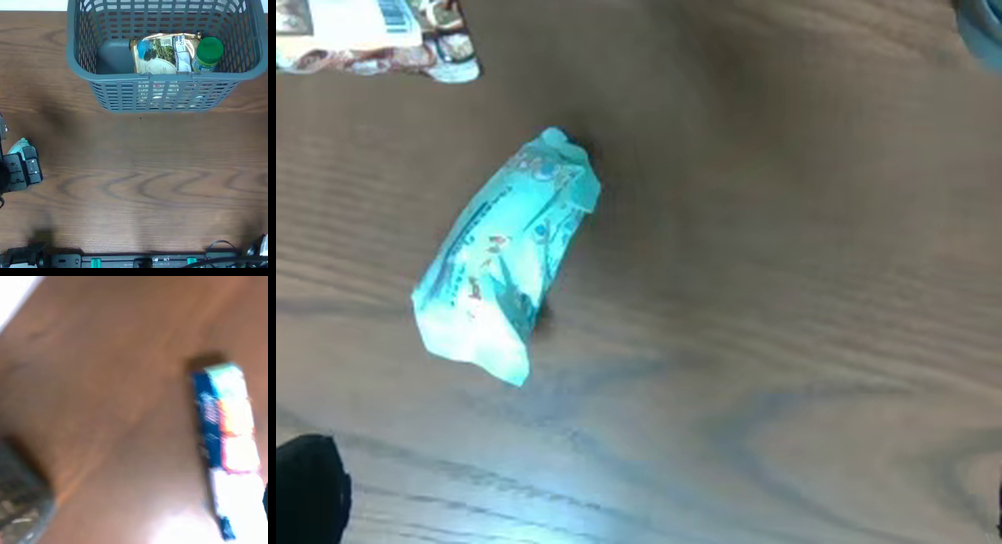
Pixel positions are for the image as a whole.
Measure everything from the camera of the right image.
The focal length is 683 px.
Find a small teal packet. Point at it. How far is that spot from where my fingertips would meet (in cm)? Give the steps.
Where the fingertips would meet: pixel (664, 476), depth: about 9.5 cm
Small teal packet: pixel (507, 251), depth: about 29.6 cm
Ahead = object depth - fingertip depth = 29.6 - 9.5 = 20.1 cm
Right of the fingertips: about -7.1 cm
Down from the fingertips: about -2.6 cm
Distance = sqrt(ahead^2 + right^2 + down^2) = sqrt(20.1^2 + (-7.1)^2 + (-2.6)^2) = 21.5 cm
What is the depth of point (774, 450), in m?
0.338
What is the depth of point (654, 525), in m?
0.327
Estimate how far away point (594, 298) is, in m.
0.344
